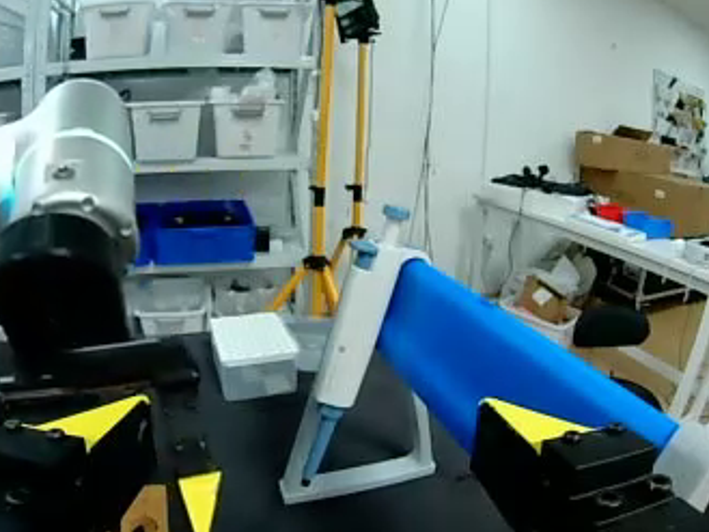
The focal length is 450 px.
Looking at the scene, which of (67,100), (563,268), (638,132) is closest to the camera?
(67,100)

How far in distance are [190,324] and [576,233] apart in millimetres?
1709

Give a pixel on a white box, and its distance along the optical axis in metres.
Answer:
(253, 352), 0.573 metres

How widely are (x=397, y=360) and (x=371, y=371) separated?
38.5 cm

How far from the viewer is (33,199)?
0.227m

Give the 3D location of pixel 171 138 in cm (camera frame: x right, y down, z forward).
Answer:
(-68.3, -47.6, 156.1)

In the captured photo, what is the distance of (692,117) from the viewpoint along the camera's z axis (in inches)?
138.20

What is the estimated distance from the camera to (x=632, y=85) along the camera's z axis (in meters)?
3.142

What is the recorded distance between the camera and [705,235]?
8.646 ft

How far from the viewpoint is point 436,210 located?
274.9 centimetres

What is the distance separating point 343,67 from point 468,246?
139.3cm

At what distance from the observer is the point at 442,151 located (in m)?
2.653

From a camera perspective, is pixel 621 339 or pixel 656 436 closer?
pixel 656 436

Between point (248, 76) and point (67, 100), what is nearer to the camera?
point (67, 100)

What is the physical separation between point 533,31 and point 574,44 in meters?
0.436

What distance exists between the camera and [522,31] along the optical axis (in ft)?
8.610

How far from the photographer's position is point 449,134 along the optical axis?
8.658 feet

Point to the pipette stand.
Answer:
[341,427]

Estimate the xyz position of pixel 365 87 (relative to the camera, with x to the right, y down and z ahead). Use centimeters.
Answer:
(5.8, -81.3, 196.4)
